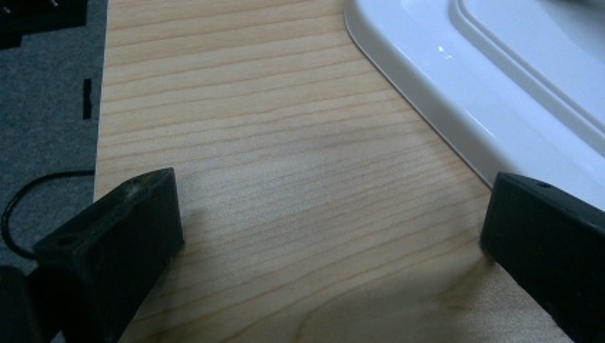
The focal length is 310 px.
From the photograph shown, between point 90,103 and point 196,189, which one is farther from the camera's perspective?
point 90,103

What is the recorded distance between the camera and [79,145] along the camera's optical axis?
97.5 cm

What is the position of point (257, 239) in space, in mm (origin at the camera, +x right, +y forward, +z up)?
(-15, 101, -22)

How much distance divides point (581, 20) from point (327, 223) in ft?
0.478

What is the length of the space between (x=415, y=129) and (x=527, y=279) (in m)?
0.063

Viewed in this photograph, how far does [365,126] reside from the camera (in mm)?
118

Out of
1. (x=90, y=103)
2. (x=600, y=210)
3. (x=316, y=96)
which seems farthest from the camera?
(x=90, y=103)

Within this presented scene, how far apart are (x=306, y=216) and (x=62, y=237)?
0.218 ft

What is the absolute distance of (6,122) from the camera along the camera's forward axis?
3.312 ft

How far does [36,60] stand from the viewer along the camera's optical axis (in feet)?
3.666

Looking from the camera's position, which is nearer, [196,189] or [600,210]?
[600,210]

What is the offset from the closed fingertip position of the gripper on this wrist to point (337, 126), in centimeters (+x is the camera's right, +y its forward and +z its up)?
(0.4, 0.5, 2.5)

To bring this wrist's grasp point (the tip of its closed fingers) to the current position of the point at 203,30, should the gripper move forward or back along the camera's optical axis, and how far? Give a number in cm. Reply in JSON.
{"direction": "forward", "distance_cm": 2.5}

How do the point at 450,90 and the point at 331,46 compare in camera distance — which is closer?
the point at 450,90

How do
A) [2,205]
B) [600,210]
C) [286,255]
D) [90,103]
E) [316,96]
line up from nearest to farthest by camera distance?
[600,210]
[286,255]
[316,96]
[2,205]
[90,103]

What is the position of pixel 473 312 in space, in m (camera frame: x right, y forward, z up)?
(0.051, 0.092, -0.042)

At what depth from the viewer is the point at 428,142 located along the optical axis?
0.116 meters

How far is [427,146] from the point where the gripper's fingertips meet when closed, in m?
0.041

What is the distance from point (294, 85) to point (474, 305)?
9.9 cm

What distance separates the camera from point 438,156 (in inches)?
4.47

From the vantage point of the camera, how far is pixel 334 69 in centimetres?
13.0

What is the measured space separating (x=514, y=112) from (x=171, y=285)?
129 millimetres

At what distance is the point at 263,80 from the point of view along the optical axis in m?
0.127

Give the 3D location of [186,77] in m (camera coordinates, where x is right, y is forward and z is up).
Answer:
(-0.048, 0.127, 0.039)

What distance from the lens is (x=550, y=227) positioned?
0.212 ft

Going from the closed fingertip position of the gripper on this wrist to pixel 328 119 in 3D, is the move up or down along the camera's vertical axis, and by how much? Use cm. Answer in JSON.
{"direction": "up", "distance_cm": 2.8}
